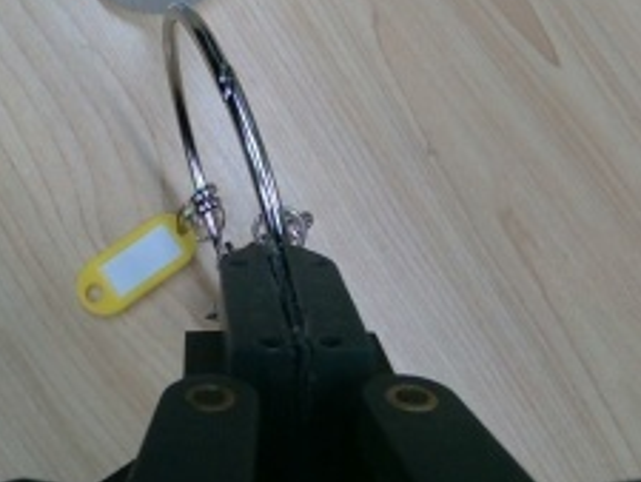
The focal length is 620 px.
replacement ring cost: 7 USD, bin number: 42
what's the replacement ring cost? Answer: The replacement ring costs 7 USD.
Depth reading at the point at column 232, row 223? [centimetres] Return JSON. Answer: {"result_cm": 22.8}
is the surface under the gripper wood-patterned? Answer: Yes, it has a light wood-grain look.
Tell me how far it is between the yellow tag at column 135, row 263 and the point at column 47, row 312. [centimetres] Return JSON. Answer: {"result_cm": 3.6}
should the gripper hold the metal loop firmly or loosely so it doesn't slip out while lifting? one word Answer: Firmly
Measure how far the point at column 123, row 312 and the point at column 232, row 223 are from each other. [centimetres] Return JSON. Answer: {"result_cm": 5.1}
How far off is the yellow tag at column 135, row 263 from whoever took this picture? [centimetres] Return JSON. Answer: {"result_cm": 21.8}
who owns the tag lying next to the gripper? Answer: Can't tell from the photo.
